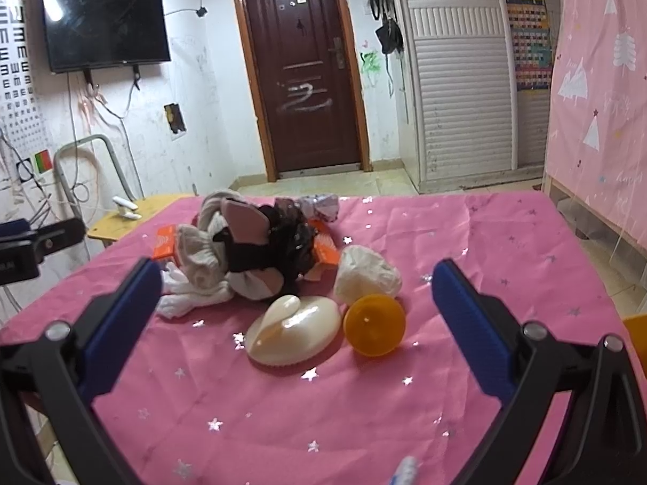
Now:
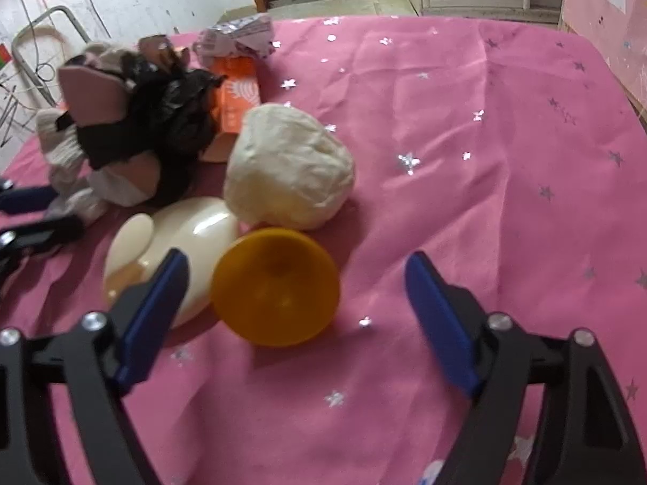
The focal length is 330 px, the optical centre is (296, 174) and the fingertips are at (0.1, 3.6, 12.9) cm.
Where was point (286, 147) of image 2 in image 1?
[370, 265]
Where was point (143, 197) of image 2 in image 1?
[269, 294]
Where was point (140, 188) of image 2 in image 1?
[269, 288]
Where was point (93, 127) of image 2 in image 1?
[247, 244]
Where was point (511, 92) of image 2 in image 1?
[484, 237]
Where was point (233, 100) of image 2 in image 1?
[320, 246]
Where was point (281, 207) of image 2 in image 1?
[369, 293]
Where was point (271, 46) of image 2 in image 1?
[336, 215]
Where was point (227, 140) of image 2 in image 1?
[321, 267]
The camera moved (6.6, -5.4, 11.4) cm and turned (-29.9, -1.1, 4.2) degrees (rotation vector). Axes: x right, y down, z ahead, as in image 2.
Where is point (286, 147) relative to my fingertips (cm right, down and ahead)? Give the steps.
Match in image 1: (370, 265)
Lens distortion: too large to triangulate
Depth ≈ 13.0 cm
Right of the camera = (x - centre x) × depth / focal length = (286 - 296) × 13.0 / 330 = -0.4 cm
Down from the camera = (y - centre y) × depth / focal length = (147 - 174) × 13.0 / 330 = -1.1 cm
Offset = (right, down, depth) - fingertips = (-0.4, -1.1, 13.0) - (0.1, 3.6, 12.9) = (-0.5, -4.7, 0.1) cm
Between the fingers? no
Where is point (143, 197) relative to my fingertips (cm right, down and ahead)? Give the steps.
Match in image 1: (269, 294)
Lens distortion: too large to triangulate
Depth ≈ 15.8 cm
Right of the camera ≈ -8.0 cm
Down from the camera ≈ 1.2 cm
Offset = (right, down, depth) - fingertips = (-8.0, 1.2, 15.8) - (0.1, 3.6, 12.9) = (-8.1, -2.4, 2.9) cm
Between the fingers? no
